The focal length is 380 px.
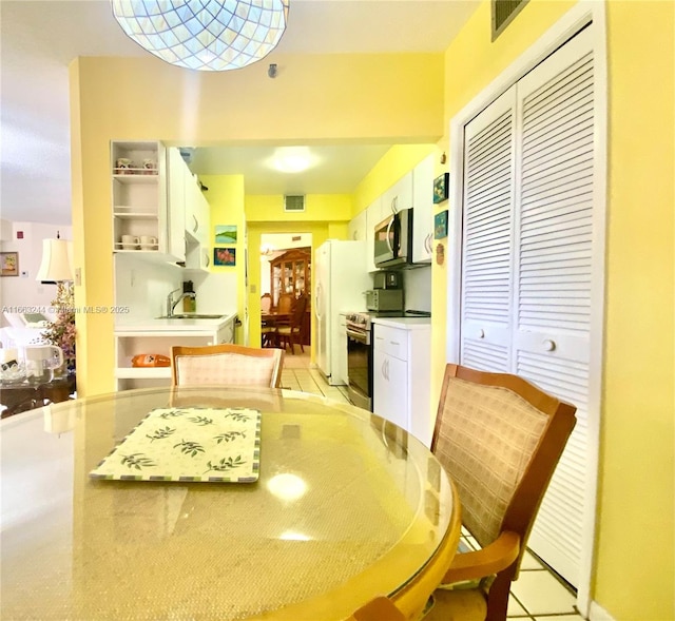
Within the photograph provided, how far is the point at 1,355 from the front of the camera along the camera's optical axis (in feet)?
10.3

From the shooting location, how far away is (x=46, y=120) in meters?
2.89

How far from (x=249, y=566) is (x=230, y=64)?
4.83 feet

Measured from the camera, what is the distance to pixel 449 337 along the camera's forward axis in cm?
224

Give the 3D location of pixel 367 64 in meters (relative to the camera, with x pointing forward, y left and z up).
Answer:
(2.29, -0.18, 1.46)

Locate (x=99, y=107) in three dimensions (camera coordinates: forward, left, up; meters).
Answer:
(2.23, 1.38, 1.18)

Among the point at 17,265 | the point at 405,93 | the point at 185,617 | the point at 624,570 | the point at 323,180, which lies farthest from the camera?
the point at 17,265

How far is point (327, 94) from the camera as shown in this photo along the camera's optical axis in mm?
2297

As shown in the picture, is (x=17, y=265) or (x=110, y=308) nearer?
(x=110, y=308)

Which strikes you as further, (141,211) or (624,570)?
(141,211)

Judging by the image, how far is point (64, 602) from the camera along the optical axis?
0.48 metres

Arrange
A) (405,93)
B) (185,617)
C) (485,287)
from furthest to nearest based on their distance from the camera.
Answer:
(405,93)
(485,287)
(185,617)

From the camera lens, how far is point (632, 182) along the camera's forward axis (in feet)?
3.69

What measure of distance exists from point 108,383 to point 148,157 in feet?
4.59

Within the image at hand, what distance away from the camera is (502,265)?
5.94 ft

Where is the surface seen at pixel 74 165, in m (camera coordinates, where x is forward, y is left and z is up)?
(2.23, 1.52, 0.84)

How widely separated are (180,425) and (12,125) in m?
3.34

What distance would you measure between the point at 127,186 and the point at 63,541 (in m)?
2.29

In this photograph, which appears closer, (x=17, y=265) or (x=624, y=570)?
(x=624, y=570)

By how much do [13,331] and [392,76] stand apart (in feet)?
17.8

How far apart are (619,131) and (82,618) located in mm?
1630

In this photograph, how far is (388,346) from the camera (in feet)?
9.71

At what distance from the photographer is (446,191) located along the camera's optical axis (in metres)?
2.25
